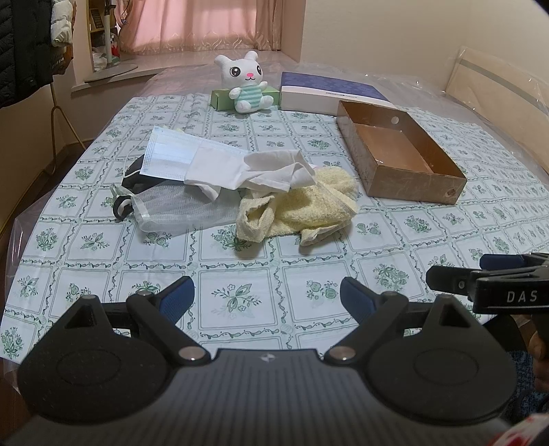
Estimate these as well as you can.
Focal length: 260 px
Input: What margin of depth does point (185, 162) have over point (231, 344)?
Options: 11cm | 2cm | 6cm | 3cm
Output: 11cm
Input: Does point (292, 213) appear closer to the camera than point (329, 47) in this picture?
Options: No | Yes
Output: Yes
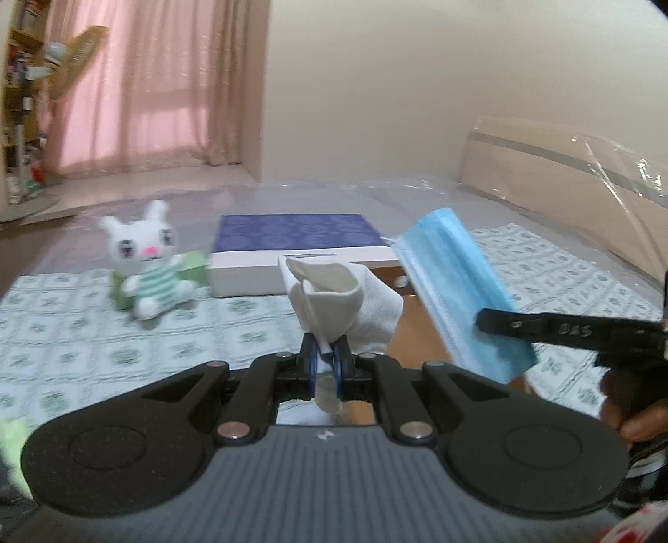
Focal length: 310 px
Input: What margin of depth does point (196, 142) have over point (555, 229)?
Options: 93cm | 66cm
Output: 66cm
